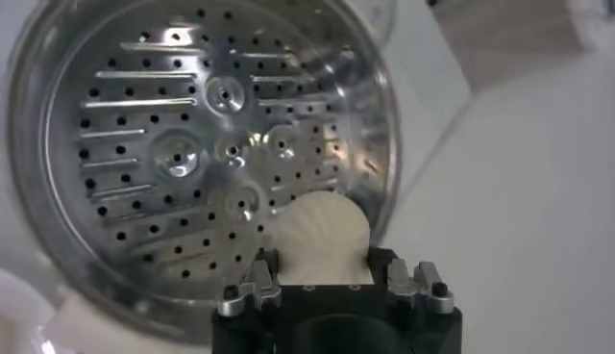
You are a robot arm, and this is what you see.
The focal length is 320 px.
Q1. distance from camera to the spot at pixel (x=61, y=173)?
A1. Roughly 0.233 m from the viewpoint.

Q2. For my depth test, please say which of the spot at pixel (x=41, y=88) and the spot at pixel (x=145, y=43) is the farther object.
A2. It would be the spot at pixel (x=145, y=43).

Q3. Which is nearer to the camera, would you say: the spot at pixel (x=431, y=14) or the spot at pixel (x=304, y=327)?
A3. Pretty sure it's the spot at pixel (x=304, y=327).

Q4. What's the range from the camera to the spot at pixel (x=66, y=127)?
A4. The camera is 0.235 m from the spot at pixel (x=66, y=127).

